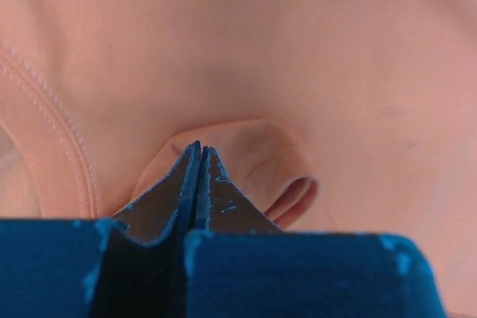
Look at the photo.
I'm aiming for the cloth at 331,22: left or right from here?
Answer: Right.
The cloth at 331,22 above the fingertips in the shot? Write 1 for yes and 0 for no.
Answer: 1.
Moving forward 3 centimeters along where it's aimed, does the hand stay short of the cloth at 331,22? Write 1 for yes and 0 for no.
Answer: 1
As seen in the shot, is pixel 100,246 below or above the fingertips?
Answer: Below.
